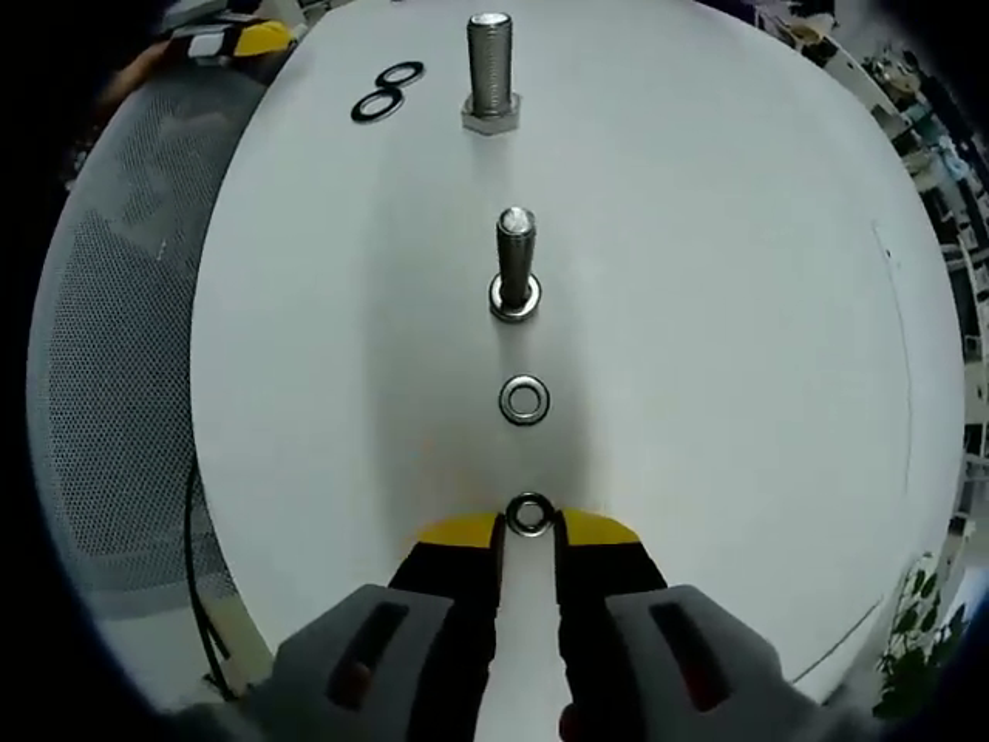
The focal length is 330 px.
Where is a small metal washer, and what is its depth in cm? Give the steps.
Position in the image: (519, 382)
Edge pixels: (524, 374), (524, 425)
Span in pixels = 425 - 374 = 51 px
True span: about 2.0 cm
Depth = focal length * true span / span in pixels = 330 * 2.0 / 51 = 12.9 cm
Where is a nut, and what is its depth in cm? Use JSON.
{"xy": [486, 124], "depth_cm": 13.0}
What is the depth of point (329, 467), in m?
0.12
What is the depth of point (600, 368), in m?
0.13
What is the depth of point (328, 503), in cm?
12.0
